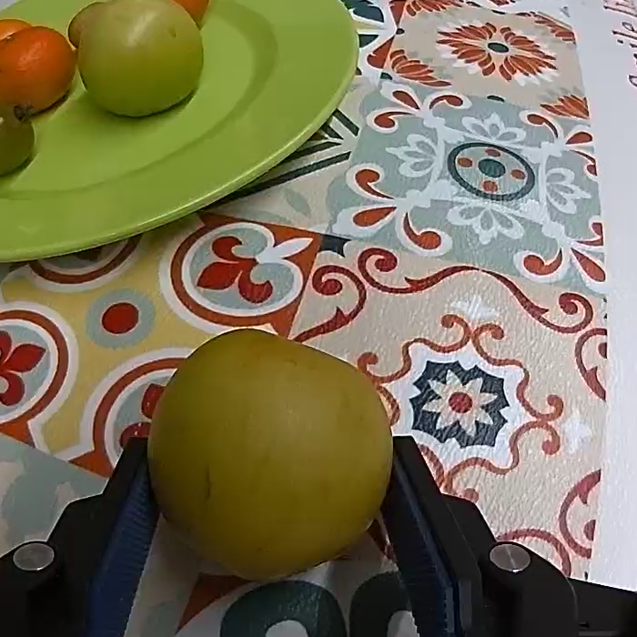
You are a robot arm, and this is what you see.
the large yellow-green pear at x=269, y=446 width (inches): 1.7
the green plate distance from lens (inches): 7.5
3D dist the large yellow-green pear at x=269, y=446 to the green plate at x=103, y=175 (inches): 5.4
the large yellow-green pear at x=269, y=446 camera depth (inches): 3.3
